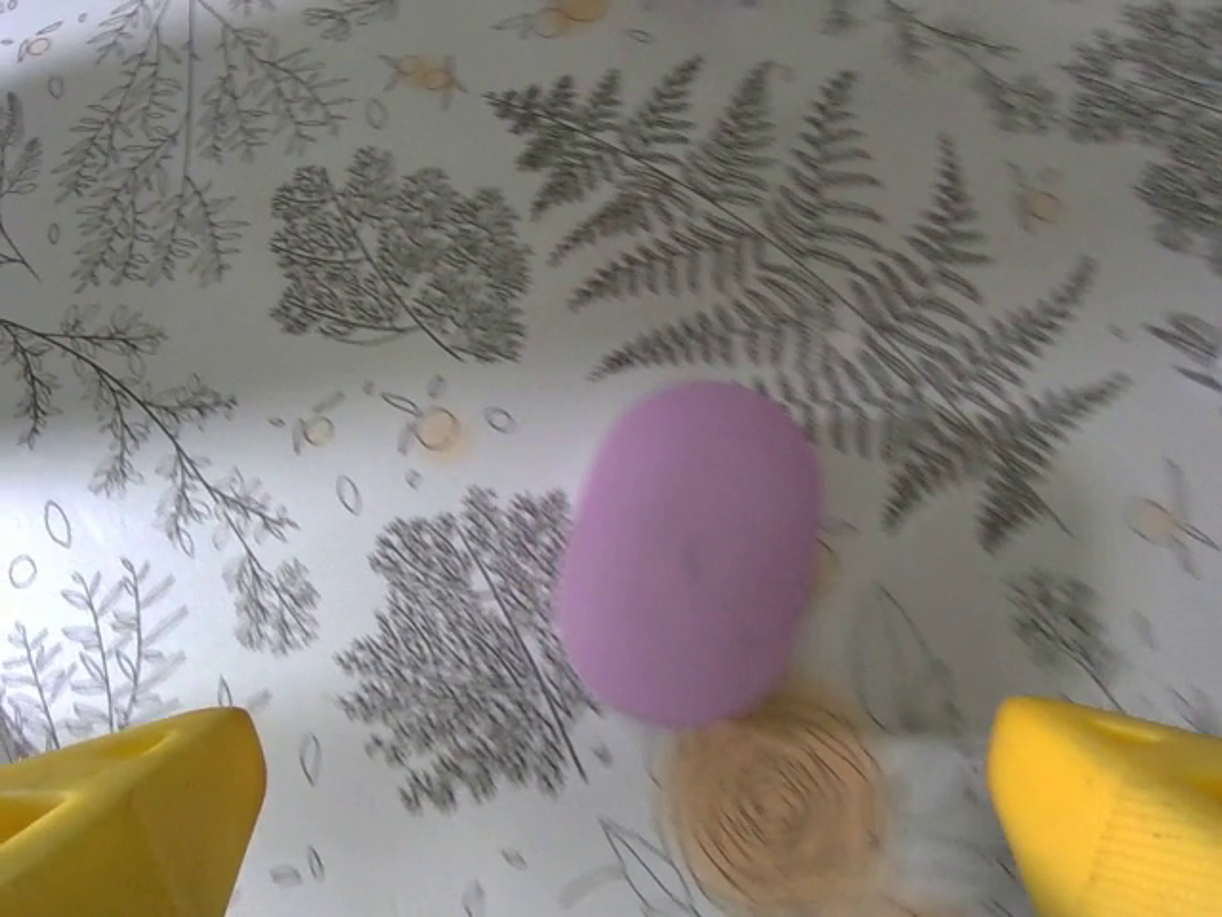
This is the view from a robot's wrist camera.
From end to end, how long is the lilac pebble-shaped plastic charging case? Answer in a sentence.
I'd say 5.8 centimetres.
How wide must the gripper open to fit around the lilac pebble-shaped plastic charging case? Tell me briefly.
About 4.1 centimetres, judging by the image.
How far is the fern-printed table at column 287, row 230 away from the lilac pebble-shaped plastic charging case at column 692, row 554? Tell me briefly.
Approximately 12.9 centimetres.
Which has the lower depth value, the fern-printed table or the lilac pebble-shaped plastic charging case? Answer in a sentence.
That would be the lilac pebble-shaped plastic charging case.
